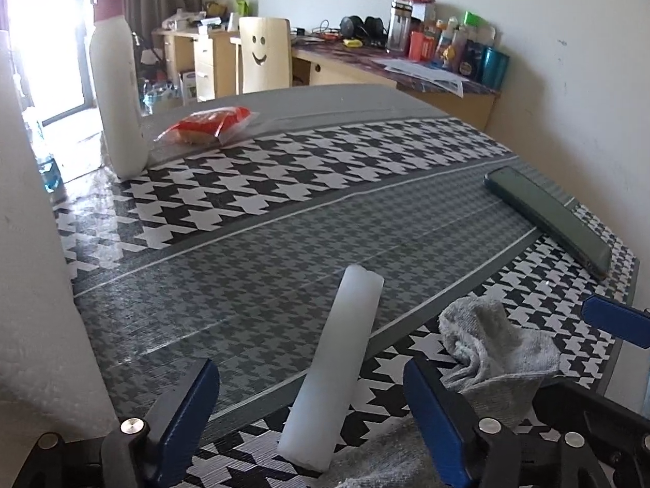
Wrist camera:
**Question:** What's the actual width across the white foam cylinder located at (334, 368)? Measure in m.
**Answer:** 0.022 meters

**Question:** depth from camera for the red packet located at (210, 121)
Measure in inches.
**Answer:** 10.7 inches

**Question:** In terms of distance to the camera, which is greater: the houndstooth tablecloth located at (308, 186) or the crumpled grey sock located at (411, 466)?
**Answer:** the houndstooth tablecloth

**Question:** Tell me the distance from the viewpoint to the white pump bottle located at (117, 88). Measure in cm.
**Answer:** 18.0 centimeters

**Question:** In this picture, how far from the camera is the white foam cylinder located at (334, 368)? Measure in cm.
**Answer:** 13.5 centimeters

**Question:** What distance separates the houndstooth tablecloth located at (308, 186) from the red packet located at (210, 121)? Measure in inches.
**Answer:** 5.0 inches

